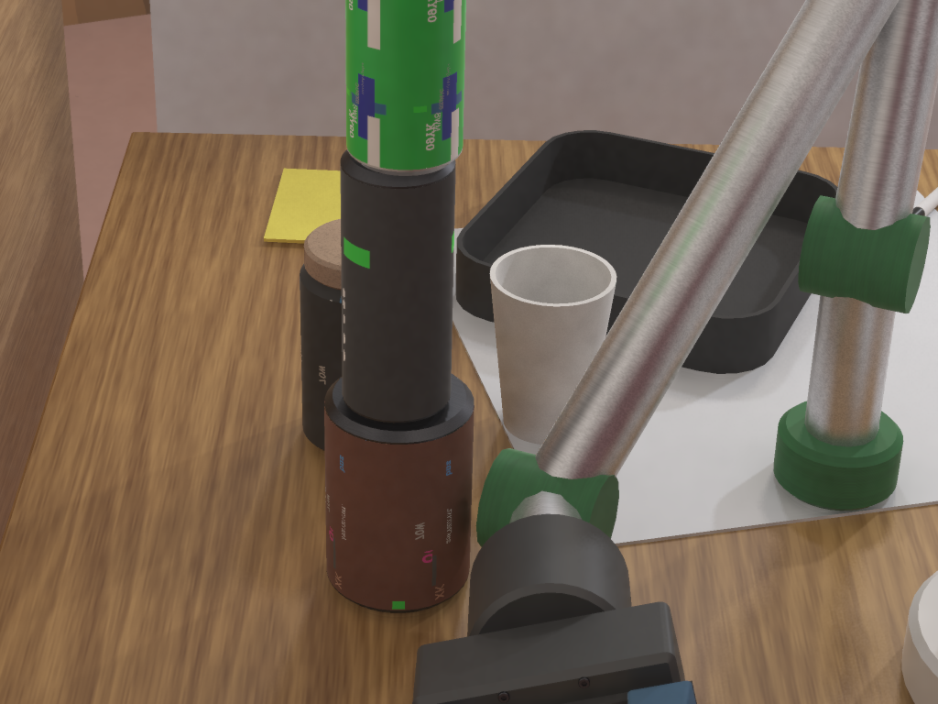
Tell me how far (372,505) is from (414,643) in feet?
0.244

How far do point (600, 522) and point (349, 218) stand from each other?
201mm

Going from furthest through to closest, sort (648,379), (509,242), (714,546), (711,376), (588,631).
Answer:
(509,242), (711,376), (714,546), (648,379), (588,631)

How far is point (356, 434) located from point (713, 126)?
81.2cm

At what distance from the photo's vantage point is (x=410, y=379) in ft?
3.329

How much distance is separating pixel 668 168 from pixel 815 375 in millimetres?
356

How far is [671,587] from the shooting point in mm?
1108

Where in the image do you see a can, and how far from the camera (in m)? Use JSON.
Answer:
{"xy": [398, 504], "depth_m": 1.044}

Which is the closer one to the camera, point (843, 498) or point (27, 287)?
point (843, 498)

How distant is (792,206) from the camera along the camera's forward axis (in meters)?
1.449

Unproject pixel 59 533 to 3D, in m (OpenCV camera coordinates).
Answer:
(-0.217, 0.096, 1.136)

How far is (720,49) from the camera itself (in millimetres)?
1732

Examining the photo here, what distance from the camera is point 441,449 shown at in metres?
1.036

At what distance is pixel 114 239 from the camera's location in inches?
55.80

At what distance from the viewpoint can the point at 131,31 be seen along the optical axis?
3431 millimetres

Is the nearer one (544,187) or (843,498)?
(843,498)

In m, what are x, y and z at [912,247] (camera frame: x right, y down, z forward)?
(0.225, -0.053, 1.087)

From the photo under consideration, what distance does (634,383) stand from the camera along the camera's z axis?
1.047 m
